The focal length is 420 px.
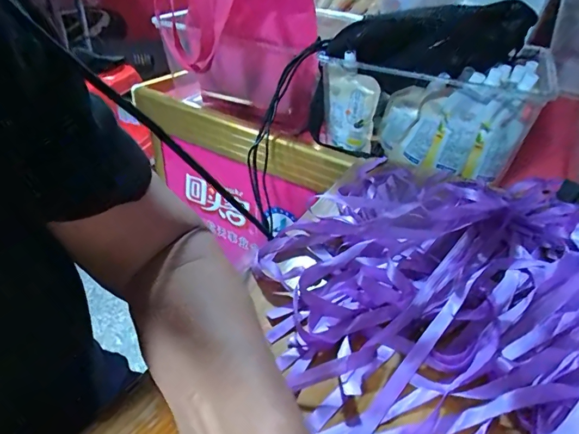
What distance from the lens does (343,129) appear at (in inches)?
24.01

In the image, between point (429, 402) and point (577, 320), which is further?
point (577, 320)

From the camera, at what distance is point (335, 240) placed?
1.205 feet

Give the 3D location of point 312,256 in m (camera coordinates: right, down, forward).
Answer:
(0.021, 0.036, 0.370)

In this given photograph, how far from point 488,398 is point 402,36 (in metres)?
0.669

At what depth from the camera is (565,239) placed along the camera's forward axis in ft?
1.179

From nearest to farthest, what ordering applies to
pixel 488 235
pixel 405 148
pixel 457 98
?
1. pixel 488 235
2. pixel 457 98
3. pixel 405 148

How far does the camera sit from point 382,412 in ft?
0.818

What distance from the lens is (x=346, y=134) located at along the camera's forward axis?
0.610 metres

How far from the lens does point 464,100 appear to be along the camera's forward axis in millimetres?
514

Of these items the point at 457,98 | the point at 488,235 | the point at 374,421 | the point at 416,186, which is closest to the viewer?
the point at 374,421

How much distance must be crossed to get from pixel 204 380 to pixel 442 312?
18.3 centimetres

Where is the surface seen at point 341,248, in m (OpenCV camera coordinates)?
(0.045, 0.027, 0.359)

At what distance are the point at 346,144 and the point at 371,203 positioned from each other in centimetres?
23.0

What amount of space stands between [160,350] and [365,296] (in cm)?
14.8

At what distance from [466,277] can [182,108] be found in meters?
0.573

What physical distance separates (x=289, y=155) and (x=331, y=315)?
0.362 metres

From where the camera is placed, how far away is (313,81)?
60.5cm

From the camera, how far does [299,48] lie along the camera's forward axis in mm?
577

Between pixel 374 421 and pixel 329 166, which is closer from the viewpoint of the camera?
pixel 374 421

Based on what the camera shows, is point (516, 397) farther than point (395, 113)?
No

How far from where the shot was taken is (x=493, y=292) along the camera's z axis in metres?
0.311

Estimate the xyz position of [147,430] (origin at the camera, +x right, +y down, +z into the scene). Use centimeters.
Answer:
(-8.2, 12.4, 24.1)
